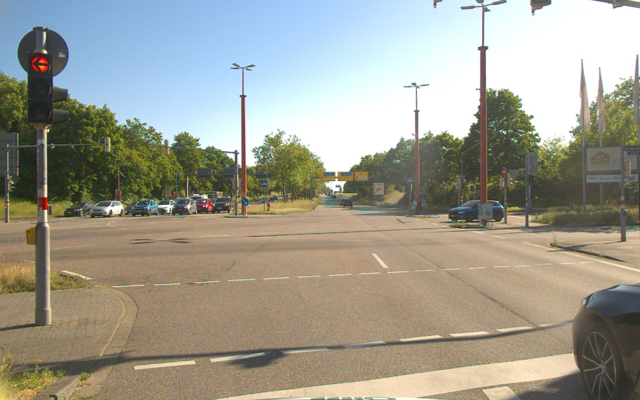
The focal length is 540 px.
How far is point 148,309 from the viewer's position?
7476 millimetres

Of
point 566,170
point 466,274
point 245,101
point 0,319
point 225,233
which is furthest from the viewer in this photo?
point 566,170

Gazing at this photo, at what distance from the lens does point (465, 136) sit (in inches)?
2835

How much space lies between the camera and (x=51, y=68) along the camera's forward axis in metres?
6.46

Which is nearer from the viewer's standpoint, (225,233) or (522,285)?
(522,285)

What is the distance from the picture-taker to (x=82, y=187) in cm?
6695

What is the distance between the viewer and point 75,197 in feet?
219

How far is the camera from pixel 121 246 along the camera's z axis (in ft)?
56.5

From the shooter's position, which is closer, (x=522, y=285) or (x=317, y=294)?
(x=317, y=294)

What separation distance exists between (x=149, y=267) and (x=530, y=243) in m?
12.9

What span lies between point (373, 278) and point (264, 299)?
9.61ft

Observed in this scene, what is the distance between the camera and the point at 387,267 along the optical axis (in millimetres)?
12308

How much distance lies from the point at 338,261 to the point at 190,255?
13.5 ft

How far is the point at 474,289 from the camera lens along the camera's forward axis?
31.1 feet

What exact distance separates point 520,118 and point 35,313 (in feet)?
220

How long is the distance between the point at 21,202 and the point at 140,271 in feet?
180

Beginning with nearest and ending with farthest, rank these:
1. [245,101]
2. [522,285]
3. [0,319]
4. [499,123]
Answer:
[0,319] → [522,285] → [245,101] → [499,123]

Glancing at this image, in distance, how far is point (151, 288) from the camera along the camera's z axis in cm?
951

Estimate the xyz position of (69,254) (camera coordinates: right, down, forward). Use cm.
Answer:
(-708, 151, 1490)

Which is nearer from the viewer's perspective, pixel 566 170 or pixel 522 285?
pixel 522 285

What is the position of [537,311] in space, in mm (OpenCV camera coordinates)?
(3026, 1555, 7686)

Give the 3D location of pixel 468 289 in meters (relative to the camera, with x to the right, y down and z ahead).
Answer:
(2.52, 1.55, 9.48)

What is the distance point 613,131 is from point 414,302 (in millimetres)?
59324
